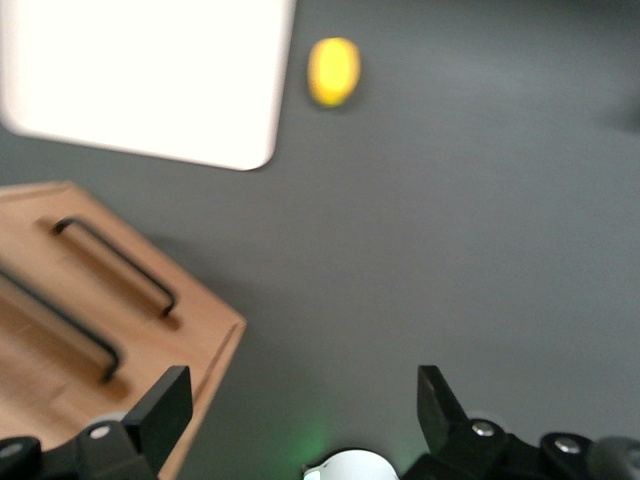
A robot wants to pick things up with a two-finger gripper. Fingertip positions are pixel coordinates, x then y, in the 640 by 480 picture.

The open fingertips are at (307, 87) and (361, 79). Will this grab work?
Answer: Yes

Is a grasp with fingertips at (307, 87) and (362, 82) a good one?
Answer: Yes

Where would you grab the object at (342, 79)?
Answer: [[307, 75], [359, 74]]

